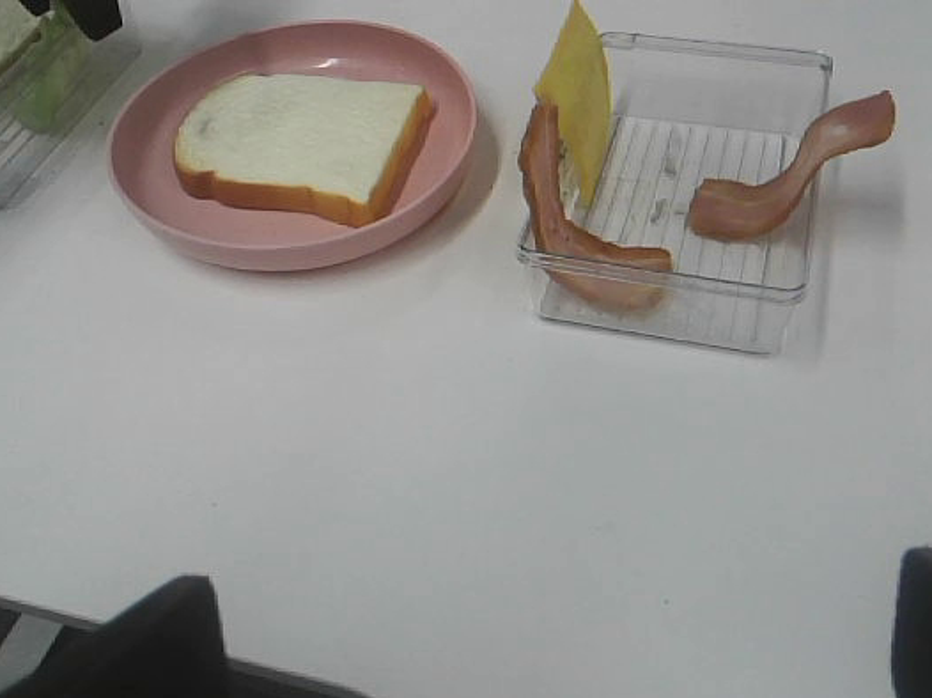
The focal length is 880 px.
Which side of centre, right or left, is the only one the part of the plate at (259, 240) is present in?
Answer: left
Would a small pan to the right move the bread slice at (303, 142) closer to the edge of the picture?
Answer: yes
Suppose the image is cut in two down the middle and only the right piece is saved. Is the bread slice at (303, 142) in the saved piece?
Answer: no
